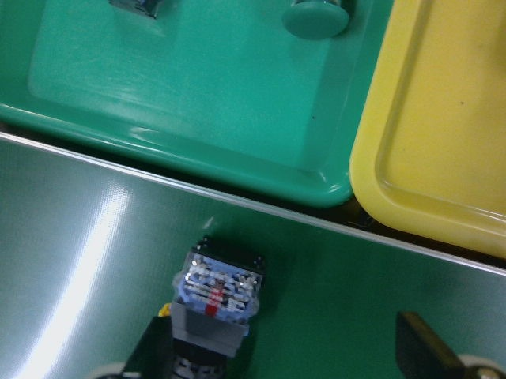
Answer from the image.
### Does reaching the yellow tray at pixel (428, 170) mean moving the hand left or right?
Right

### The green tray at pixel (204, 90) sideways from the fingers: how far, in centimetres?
Left: 5 cm

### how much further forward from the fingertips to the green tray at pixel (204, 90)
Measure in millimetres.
96 mm

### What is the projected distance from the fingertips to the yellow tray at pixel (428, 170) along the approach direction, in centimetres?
8 cm

